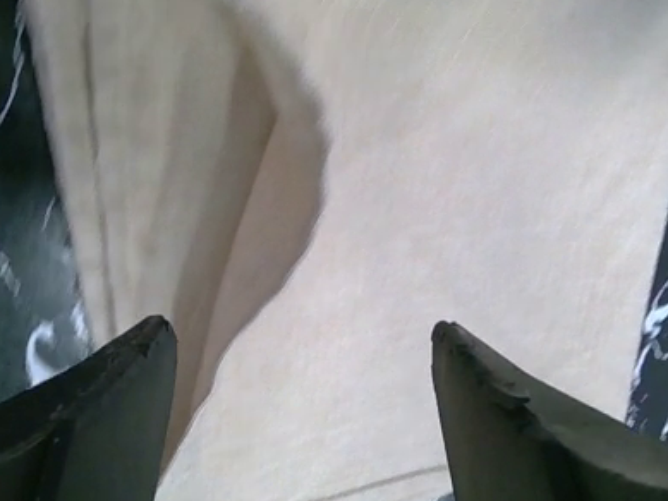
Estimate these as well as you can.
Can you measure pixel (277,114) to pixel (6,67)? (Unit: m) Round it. Roughly 0.08 metres.
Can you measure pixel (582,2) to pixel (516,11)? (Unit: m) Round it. Roughly 0.03 metres.
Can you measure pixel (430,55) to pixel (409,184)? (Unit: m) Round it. Roughly 0.05 metres.
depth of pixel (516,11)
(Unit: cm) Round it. Estimated at 24 centimetres.
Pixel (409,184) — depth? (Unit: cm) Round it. Somewhere near 24 centimetres.
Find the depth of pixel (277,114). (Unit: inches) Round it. Roughly 8 inches from the viewpoint.
